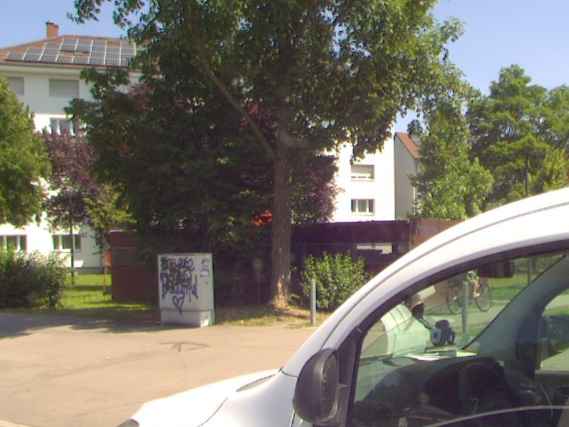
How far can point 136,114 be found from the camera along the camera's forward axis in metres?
17.5

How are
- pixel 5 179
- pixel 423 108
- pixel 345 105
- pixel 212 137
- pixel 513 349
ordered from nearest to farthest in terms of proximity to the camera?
pixel 513 349, pixel 345 105, pixel 212 137, pixel 423 108, pixel 5 179

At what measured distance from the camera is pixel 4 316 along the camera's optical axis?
17.6 metres

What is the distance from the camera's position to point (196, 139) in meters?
16.3

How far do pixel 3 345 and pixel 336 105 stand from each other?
808cm

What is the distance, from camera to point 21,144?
32605 mm

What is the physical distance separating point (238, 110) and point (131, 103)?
2667 millimetres

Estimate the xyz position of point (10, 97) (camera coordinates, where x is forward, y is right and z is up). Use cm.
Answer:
(3258, -1145, 466)

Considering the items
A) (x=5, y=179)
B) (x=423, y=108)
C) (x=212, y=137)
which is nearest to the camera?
(x=212, y=137)

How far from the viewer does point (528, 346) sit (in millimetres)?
3232

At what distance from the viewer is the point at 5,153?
31.3 m

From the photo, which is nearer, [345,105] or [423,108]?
[345,105]

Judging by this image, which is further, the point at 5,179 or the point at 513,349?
the point at 5,179

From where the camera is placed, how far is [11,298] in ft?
67.8

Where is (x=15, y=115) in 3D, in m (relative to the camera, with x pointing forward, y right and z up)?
(31.90, -11.04, 3.85)

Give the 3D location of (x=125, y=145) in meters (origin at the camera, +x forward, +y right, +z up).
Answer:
(16.15, -3.35, 1.37)

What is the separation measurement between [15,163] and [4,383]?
23.6 meters

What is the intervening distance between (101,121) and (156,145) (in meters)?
1.34

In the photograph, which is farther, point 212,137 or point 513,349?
point 212,137

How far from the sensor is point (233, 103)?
1599 cm

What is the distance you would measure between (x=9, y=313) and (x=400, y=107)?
10.6m

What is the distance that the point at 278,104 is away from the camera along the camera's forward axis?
53.2ft

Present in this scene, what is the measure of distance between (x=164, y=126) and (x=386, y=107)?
4939 mm
